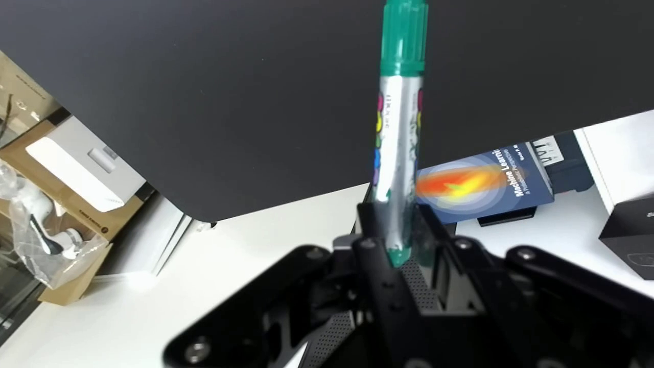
Estimate depth: the book at (480, 184). Answer in m. A rough figure will do. Digits only.
=> 0.71
Out of the spot at (96, 245) and the spot at (399, 295), which is closer in?
=> spot at (399, 295)
Would you say the spot at (356, 69) or the spot at (132, 182) is farther from the camera?
=> spot at (132, 182)
Quick one: depth of the spot at (189, 121)? Answer in m. A rough figure will do. Digits only.
=> 0.51
Please tell me the depth of the spot at (206, 102) as seen from the camera. Answer in m. A rough figure will do. Digits only.
=> 0.48
What's the distance to the spot at (155, 112) from the camera position? Answer in m. A rough figure will do. Digits only.
=> 0.53
